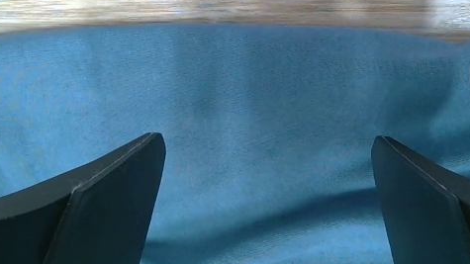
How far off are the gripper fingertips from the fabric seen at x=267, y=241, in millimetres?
I'd put it at 67 millimetres.

